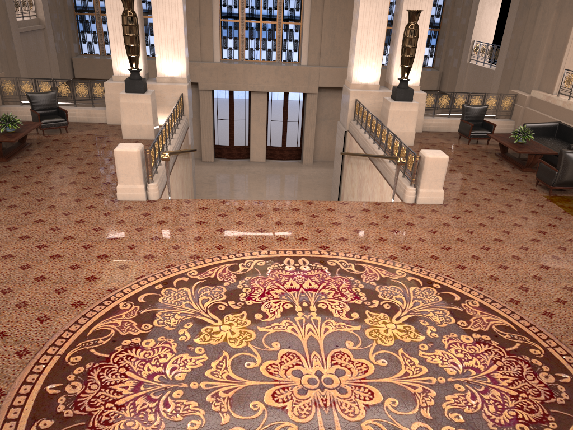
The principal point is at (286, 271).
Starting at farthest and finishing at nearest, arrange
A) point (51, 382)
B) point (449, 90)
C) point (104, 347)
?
point (449, 90) → point (104, 347) → point (51, 382)

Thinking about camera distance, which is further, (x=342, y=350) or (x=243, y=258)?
(x=243, y=258)

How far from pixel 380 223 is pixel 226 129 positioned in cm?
1339

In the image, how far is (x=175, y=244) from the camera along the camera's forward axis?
655 centimetres

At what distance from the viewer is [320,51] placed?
712 inches

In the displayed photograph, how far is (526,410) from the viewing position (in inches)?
164

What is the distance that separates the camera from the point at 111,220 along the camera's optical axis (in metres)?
7.11

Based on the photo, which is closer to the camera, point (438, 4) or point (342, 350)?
point (342, 350)

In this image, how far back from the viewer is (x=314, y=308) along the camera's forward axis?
536cm

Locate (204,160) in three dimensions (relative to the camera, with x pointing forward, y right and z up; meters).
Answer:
(19.47, -3.24, 4.39)

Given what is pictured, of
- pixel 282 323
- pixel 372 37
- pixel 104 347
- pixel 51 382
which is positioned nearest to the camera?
pixel 51 382

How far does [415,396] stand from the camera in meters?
4.24

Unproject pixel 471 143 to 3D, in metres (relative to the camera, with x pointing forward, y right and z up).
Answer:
(12.01, 4.52, 3.13)

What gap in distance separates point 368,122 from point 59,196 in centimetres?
665

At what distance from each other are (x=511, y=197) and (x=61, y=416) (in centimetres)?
792

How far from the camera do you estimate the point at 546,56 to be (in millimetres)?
12345

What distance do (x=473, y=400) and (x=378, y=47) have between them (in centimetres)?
1012

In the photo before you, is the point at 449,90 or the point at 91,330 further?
the point at 449,90

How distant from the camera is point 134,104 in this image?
10.6m

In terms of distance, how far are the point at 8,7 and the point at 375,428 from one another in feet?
47.4

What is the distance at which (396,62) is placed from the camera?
1214cm

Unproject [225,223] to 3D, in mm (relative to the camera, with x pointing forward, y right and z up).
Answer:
(7219, -897, 710)

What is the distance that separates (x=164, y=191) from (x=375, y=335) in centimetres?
488
